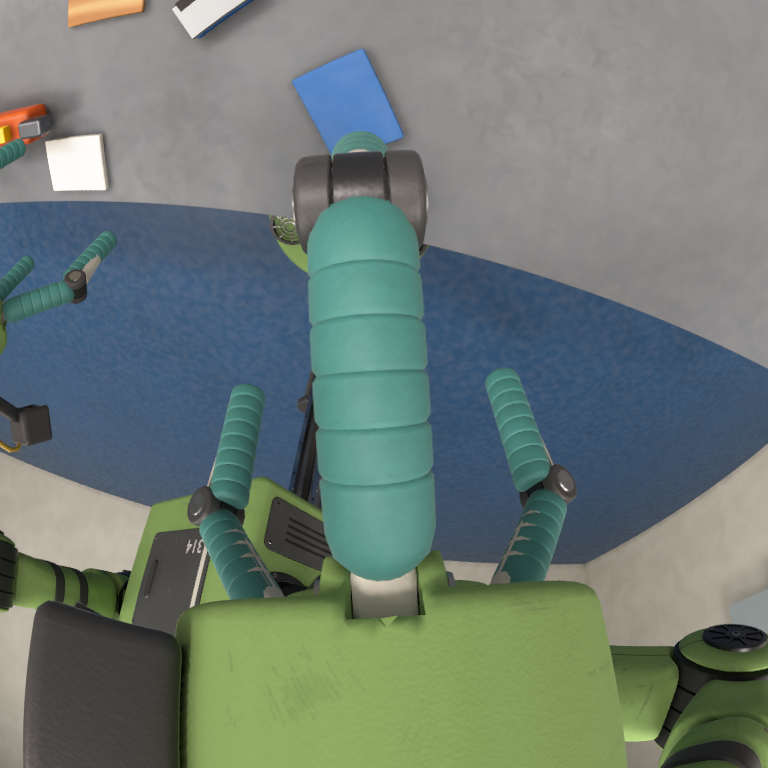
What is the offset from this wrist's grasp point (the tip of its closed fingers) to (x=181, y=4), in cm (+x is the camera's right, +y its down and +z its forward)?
(-22.0, -40.1, 12.1)

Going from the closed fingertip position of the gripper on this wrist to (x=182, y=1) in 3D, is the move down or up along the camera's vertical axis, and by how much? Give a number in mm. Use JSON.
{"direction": "up", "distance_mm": 403}

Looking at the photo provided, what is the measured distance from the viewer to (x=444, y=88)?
0.357 meters

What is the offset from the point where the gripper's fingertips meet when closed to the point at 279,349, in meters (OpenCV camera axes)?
(-0.511, -0.151, 1.777)

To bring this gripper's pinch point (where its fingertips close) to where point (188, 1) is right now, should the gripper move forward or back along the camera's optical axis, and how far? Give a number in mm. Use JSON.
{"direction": "forward", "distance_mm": 120}

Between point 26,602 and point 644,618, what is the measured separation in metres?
5.034

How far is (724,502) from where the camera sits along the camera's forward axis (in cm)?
268.6

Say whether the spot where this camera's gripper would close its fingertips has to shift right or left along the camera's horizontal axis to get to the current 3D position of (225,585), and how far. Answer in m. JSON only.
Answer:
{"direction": "left", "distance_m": 0.039}

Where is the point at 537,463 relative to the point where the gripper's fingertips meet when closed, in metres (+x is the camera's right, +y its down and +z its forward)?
(0.054, 0.045, -0.011)

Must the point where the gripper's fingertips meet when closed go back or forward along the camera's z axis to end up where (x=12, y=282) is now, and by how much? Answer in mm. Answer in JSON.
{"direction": "forward", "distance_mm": 65}

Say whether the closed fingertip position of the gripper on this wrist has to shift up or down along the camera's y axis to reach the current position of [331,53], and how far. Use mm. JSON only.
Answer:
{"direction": "up", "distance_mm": 347}

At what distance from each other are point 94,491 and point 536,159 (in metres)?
5.356

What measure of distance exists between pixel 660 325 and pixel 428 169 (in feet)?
5.687

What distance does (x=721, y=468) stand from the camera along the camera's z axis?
262.4cm

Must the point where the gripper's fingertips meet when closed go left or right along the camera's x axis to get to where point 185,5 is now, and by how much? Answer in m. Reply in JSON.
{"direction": "left", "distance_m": 0.215}

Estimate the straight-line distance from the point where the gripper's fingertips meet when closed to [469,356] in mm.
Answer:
1782

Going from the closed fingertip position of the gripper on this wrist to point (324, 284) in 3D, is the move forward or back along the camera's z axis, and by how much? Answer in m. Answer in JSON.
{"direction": "back", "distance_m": 0.089}

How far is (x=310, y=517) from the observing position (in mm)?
417

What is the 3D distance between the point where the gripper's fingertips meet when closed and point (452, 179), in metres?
0.402

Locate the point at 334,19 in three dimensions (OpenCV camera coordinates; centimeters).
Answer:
(-5.4, -39.4, 29.9)
